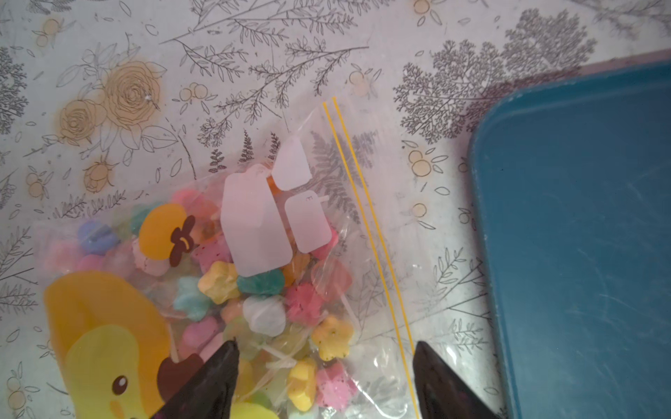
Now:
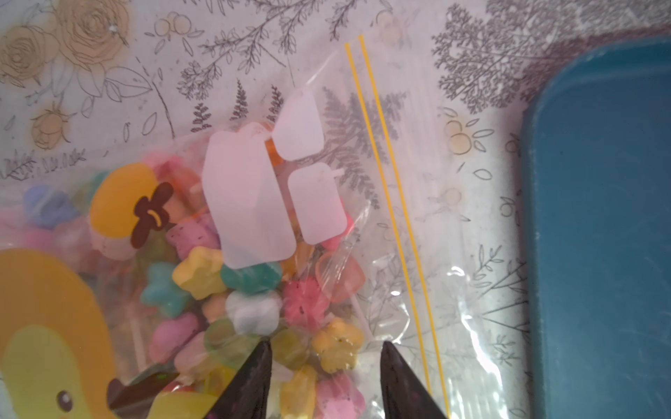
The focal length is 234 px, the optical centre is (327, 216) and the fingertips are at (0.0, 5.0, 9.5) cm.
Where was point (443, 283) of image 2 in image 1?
[417, 282]
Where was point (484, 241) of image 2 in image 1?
[449, 244]
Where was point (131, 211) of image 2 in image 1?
[169, 239]
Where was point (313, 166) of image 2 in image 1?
[304, 193]
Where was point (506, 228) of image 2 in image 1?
[466, 232]
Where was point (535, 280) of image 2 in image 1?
[488, 273]
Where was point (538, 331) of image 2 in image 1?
[495, 315]
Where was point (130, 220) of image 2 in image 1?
[168, 246]
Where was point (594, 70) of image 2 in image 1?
[521, 106]
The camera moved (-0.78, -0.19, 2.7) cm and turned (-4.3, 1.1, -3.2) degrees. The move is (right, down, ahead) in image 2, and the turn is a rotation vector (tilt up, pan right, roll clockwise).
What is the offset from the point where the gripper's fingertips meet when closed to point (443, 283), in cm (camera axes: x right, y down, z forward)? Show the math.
Match in image 1: (417, 282)
Lens distortion: small
Without the rotation = (417, 282) rotated by (4.3, -1.1, 3.2) degrees = (407, 268)
Parallax in x = 407 - 443 = -36 px
Pixels from centre = 407 - 327 = 80 px
Depth = (focal length · move right - pixels from centre · move ahead) / parallax = (234 · (-0.78) - 80 · 2.7) / (-36) = (-182.52 - 216) / (-36) = -398.52 / (-36) = 11.1 cm
Right of the camera ≈ 5.5 cm
Down from the camera ≈ 3.0 cm
From the fingertips = (right, down, depth) - fingertips = (5.5, 3.0, 11.1) - (0.0, 5.0, 9.5) = (5.5, -2.0, 1.6) cm
Between the fingers? no
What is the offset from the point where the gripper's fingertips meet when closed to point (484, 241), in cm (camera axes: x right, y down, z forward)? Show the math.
Match in image 1: (449, 244)
Lens distortion: small
Without the rotation = (449, 244) rotated by (4.3, -1.1, 3.2) degrees = (441, 233)
Parallax in x = 441 - 484 = -43 px
Pixels from centre = 441 - 327 = 114 px
Depth = (focal length · move right - pixels from centre · move ahead) / parallax = (234 · (-0.78) - 114 · 2.7) / (-43) = (-182.52 - 307.8) / (-43) = -490.32 / (-43) = 11.4 cm
Right of the camera = (x - centre x) · depth / focal length = (484 - 327) · 11.4 / 234 = 7.6 cm
Down from the camera = (y - centre y) · depth / focal length = (241 - 216) · 11.4 / 234 = 1.2 cm
From the fingertips = (right, down, depth) - fingertips = (7.6, 1.2, 11.4) - (0.0, 5.0, 9.5) = (7.6, -3.8, 1.9) cm
Between the fingers? no
